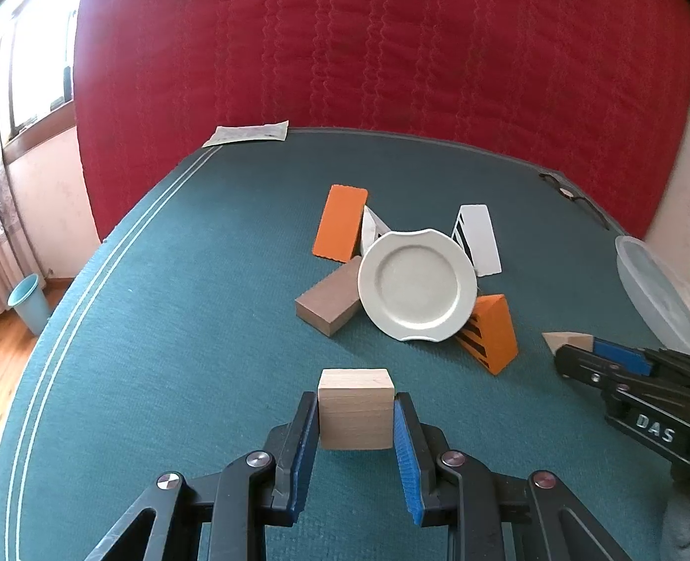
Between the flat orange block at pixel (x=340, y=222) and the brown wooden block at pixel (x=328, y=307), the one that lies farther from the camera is the flat orange block.
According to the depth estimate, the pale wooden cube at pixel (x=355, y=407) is 11 cm from the camera.
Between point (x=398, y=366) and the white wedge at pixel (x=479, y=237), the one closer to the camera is point (x=398, y=366).
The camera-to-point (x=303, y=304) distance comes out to 17 cm.
